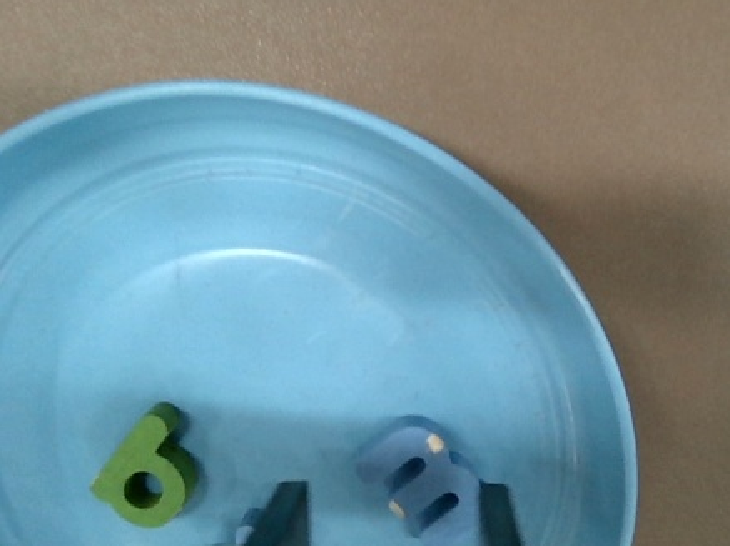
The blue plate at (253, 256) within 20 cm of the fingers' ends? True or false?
True
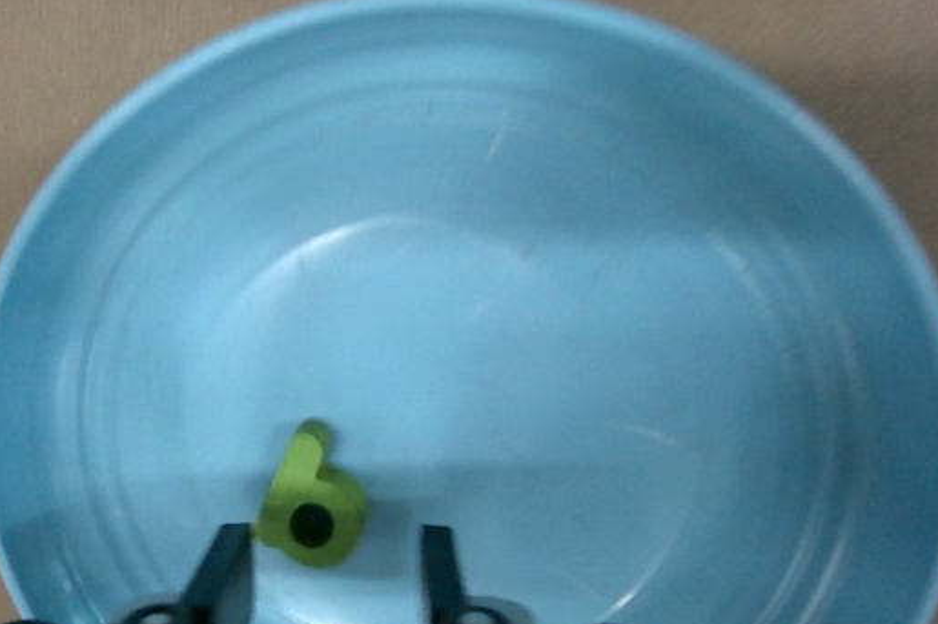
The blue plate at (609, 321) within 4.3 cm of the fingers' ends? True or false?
False
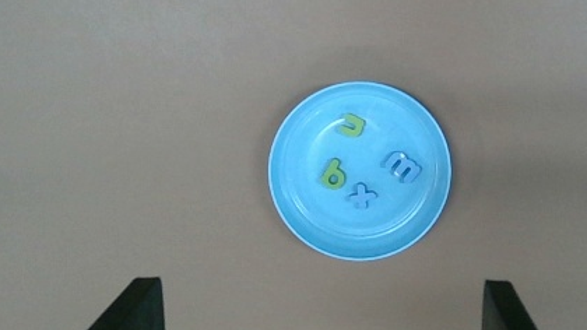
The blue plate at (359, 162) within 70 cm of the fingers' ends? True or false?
True
